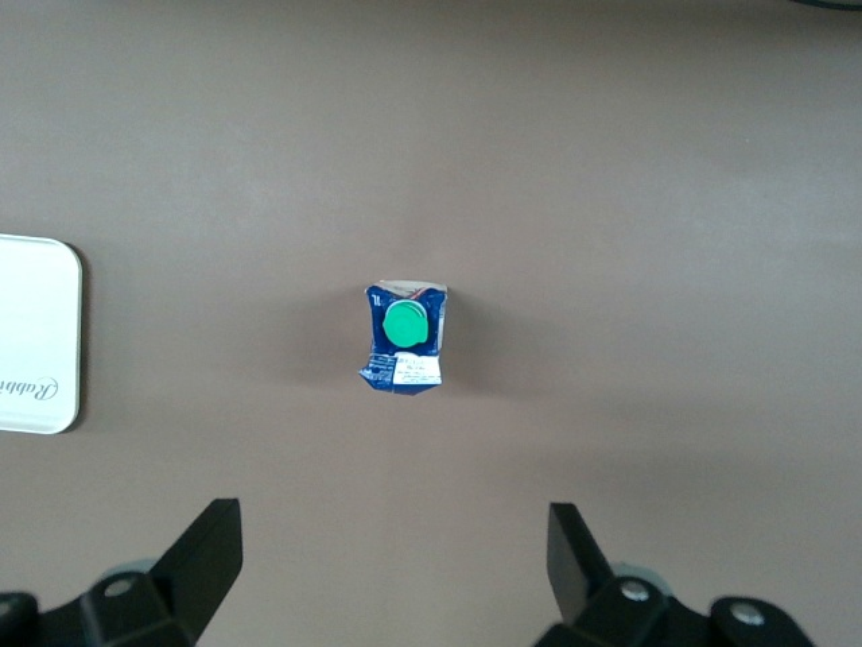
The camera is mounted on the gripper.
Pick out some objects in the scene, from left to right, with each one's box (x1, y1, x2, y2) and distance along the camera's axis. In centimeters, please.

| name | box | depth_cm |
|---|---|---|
| white plastic box | [0, 235, 82, 434] | 57.1 |
| blue milk carton | [360, 280, 447, 395] | 37.7 |

